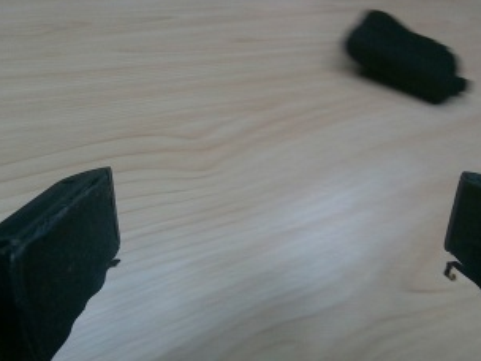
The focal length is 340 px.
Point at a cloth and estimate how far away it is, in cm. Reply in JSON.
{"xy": [405, 56], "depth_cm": 24.5}
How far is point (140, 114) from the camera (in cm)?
20.5
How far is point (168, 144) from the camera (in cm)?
19.0
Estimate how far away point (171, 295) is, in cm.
13.1
